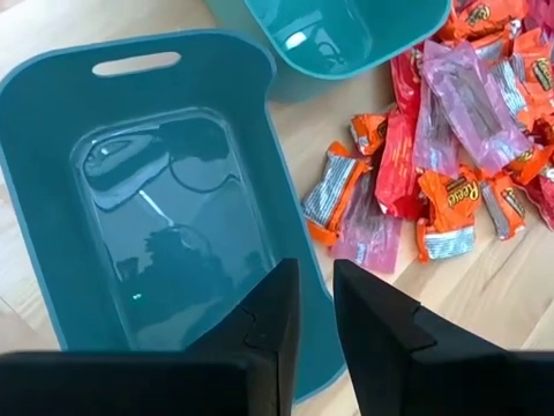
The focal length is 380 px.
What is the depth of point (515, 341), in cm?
34.7
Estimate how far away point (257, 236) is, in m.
0.277
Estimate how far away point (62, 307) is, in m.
0.173
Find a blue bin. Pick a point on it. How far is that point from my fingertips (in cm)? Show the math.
Where the fingertips would meet: at (314, 276), depth ≈ 11.0 cm
Blue bin: at (140, 151), depth ≈ 25.7 cm
Ahead = object depth − fingertip depth = 25.7 − 11.0 = 14.7 cm
Right of the fingertips ≈ -10.6 cm
Down from the fingertips ≈ -6.0 cm
Straight-line distance = √(ahead² + right² + down²) = √(14.7² + (-10.6)² + (-6.0)²) = 19.1 cm
